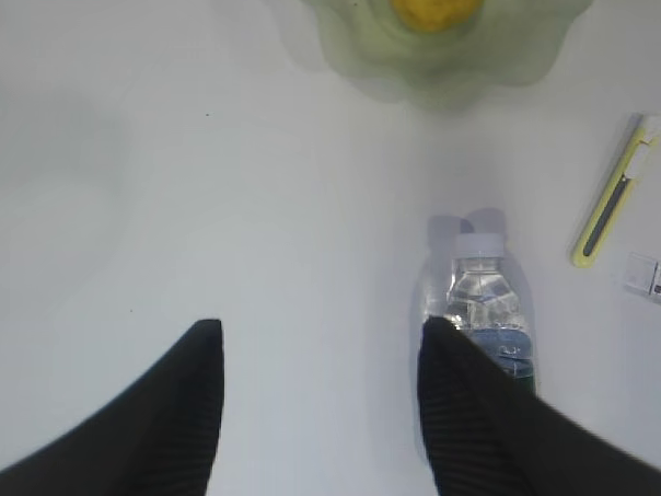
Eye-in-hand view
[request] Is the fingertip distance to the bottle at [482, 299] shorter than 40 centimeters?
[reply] yes
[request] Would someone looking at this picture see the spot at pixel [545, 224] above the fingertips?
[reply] yes
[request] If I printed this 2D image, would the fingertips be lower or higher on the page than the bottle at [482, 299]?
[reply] lower
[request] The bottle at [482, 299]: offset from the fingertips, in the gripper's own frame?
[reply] 11.2 centimeters right, then 10.9 centimeters down, then 22.4 centimeters forward
